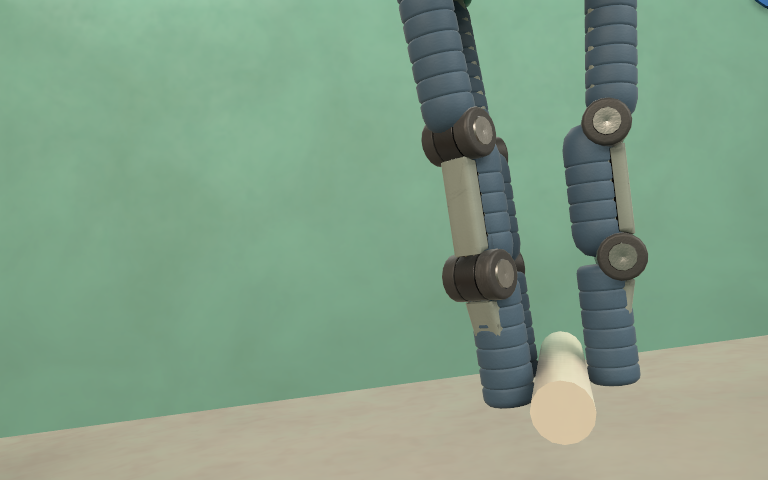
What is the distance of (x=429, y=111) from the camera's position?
7.38 inches

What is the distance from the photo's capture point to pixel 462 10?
0.812ft

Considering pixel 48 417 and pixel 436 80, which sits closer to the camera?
pixel 436 80

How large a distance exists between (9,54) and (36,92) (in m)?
0.119

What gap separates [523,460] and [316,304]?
1.256 m

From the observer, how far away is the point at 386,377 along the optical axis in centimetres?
164.0

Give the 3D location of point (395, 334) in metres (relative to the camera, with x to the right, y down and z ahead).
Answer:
(0.029, 0.241, 1.646)

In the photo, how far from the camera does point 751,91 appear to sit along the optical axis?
1.704 metres

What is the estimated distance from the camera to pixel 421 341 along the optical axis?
5.404ft

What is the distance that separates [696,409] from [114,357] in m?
1.467

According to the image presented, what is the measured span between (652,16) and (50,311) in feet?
5.662

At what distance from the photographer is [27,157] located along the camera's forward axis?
163.4 centimetres

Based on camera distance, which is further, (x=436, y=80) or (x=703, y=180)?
(x=703, y=180)

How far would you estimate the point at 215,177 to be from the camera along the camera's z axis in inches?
64.86

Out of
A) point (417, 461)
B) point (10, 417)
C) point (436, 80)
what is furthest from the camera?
point (10, 417)

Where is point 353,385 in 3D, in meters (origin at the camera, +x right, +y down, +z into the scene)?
(-0.077, 0.368, 1.637)

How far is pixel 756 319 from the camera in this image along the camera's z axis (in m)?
1.679

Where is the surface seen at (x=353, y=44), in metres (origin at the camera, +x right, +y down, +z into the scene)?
(-0.079, -0.506, 1.674)

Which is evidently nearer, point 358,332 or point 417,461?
point 417,461

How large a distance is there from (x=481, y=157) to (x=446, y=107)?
18 millimetres

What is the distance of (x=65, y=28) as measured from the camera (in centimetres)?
165.1

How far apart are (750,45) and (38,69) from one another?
185.1cm

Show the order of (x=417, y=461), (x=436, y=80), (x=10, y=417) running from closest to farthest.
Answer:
(x=436, y=80)
(x=417, y=461)
(x=10, y=417)
